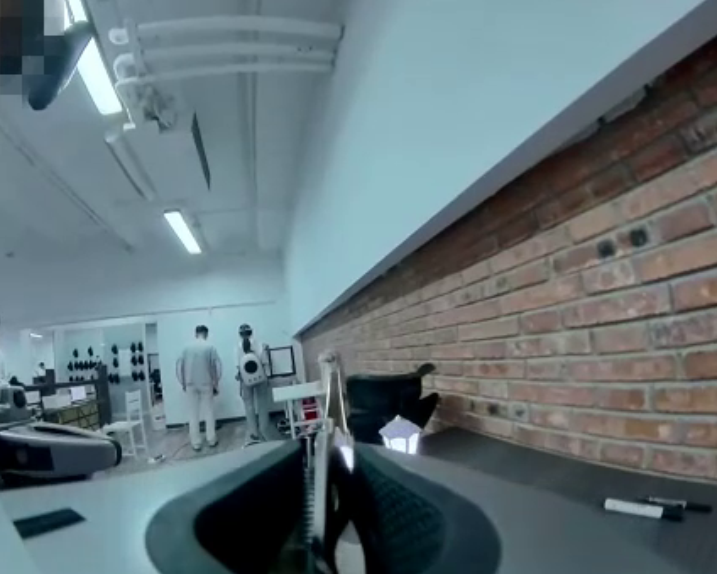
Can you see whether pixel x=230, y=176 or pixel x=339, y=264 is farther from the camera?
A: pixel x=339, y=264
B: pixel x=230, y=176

B

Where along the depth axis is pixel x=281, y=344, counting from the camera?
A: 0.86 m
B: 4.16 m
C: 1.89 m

B

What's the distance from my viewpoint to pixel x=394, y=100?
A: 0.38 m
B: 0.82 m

B

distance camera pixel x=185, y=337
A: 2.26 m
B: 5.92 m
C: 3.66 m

C

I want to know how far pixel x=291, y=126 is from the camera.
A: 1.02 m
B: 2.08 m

B

